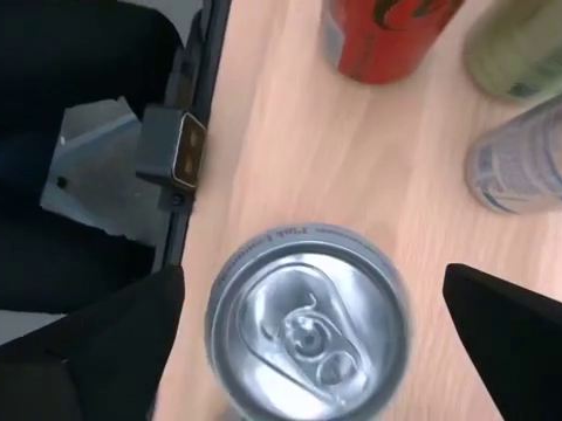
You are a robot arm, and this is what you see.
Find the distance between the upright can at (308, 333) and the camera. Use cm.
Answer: 9.9 centimetres.
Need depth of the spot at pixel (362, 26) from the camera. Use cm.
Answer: 17.2 centimetres.
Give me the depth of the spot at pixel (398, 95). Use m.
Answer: 0.229 metres.
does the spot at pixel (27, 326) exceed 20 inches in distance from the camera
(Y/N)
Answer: Y.
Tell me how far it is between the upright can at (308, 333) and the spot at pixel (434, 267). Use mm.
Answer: 145 millimetres.
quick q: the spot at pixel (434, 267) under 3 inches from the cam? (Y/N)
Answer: N.
